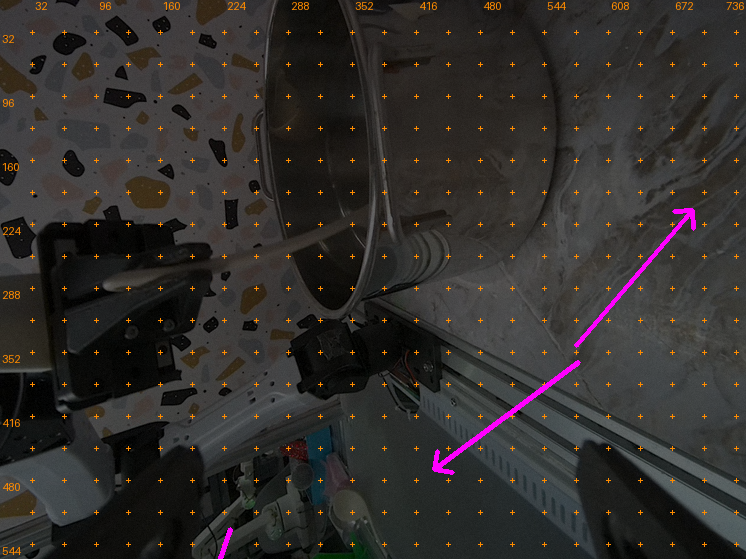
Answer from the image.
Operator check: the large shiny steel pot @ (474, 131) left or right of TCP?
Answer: Right.
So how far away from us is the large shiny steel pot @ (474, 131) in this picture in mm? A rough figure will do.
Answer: 270 mm.
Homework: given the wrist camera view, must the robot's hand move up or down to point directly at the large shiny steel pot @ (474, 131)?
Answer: Up.
